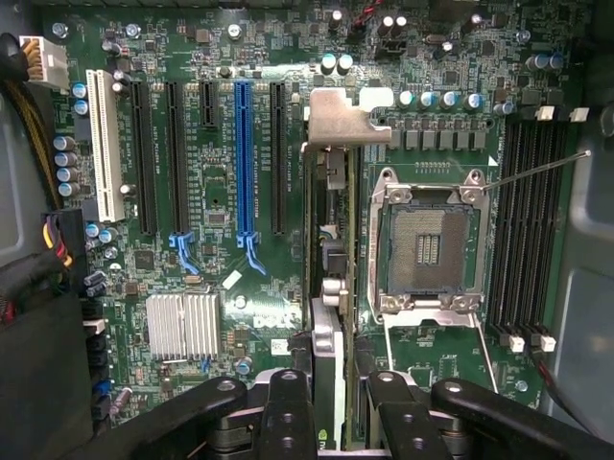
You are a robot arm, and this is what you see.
- Which side should I shove the CPU socket from, left or right, so it slides out of the frame across the closer side edge?
- left
- If the CPU socket were mistakenly moved to exactly where the silver heatsink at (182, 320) is, would it shift to the left or right?
- left
